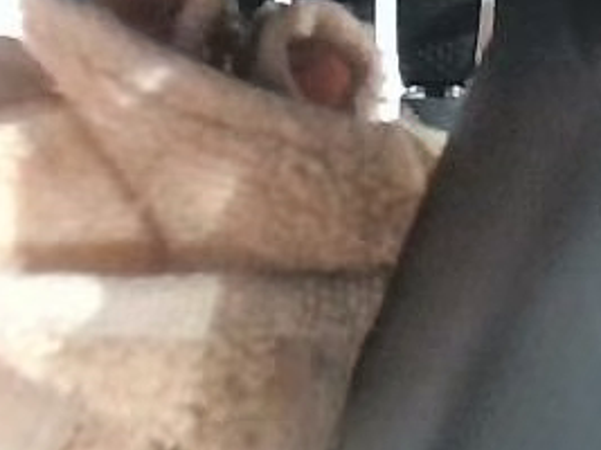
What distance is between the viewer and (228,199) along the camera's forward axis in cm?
7.4

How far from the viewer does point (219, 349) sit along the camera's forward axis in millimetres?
80

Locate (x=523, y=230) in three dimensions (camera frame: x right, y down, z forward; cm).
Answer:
(1.9, 0.0, 5.5)

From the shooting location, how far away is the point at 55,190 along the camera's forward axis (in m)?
0.077

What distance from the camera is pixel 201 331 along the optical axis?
79mm

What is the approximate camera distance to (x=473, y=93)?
0.062m

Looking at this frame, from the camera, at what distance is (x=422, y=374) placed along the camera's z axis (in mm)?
63

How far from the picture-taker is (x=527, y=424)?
0.058m

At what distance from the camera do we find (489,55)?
0.060m

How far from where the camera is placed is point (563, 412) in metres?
0.057

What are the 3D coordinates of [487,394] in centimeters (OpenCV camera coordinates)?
(1.6, 1.4, 5.8)

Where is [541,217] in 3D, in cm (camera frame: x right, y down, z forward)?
(2.0, -0.1, 5.4)
